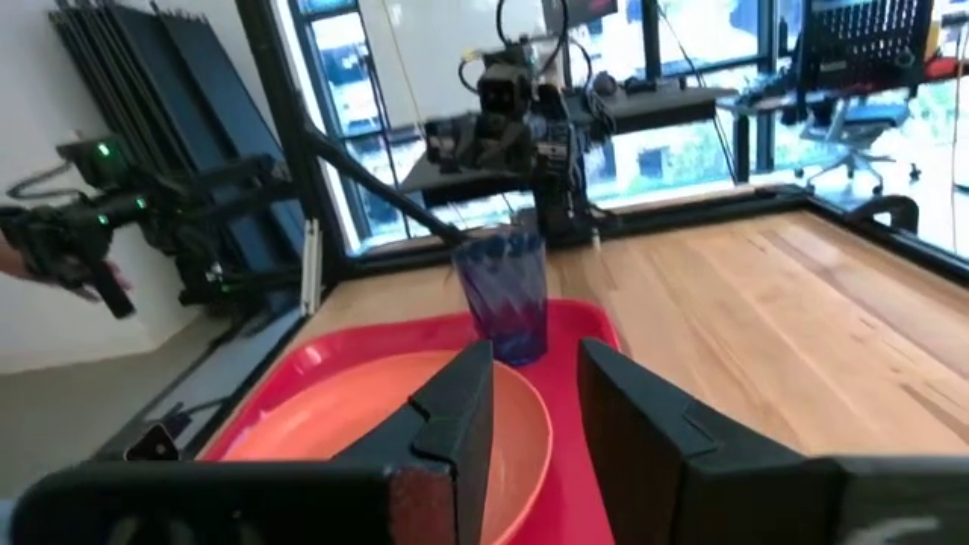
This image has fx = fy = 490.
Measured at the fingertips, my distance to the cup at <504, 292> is 33.7 cm.
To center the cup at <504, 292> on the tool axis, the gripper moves 0.1 cm right and 11.7 cm down.
